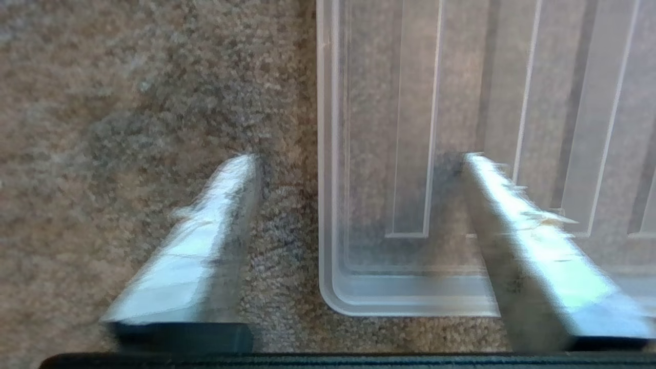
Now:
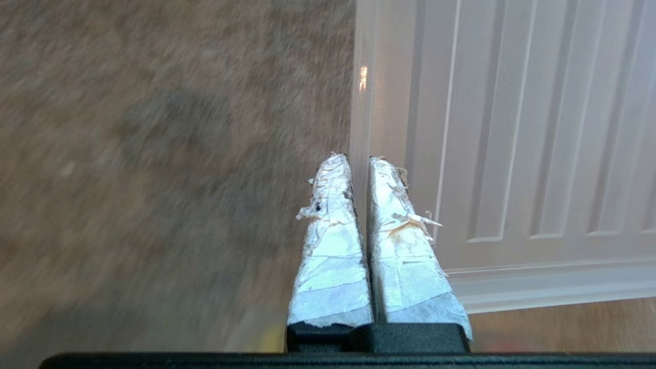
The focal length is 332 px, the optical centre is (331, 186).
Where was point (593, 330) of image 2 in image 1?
out of view
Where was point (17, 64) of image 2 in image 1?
out of view
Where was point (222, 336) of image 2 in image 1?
out of view
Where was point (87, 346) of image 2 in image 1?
out of view
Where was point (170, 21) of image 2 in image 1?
out of view
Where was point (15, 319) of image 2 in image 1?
out of view
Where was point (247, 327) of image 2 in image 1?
out of view
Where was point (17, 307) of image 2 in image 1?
out of view
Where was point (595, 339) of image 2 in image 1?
out of view
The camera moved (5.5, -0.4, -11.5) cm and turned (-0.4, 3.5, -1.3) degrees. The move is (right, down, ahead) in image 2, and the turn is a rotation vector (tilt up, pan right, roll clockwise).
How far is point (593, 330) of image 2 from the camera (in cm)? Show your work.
Same point in image 1: out of view, so can't triangulate
Estimated depth ~ 28.9 cm
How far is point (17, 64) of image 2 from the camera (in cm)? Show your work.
Same point in image 1: out of view, so can't triangulate
Estimated depth ~ 22.0 cm
